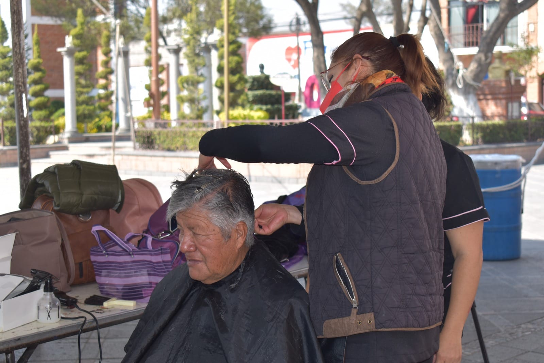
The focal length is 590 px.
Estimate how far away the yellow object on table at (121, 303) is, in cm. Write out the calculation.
Opposite edges: (103, 302), (136, 304)
Physical span ~ 13.7 cm
Span in the image = sqrt((136 - 103)**2 + (304 - 302)**2) = 33 px
Depth = focal length * physical span / span in the image = 590 * 13.7 / 33 = 244.9 cm
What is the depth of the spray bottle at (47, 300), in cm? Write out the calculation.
Opposite edges: (49, 277), (49, 323)
Physical span ~ 17.2 cm
Span in the image = 323 - 277 = 46 px
Depth = focal length * physical span / span in the image = 590 * 17.2 / 46 = 220.6 cm
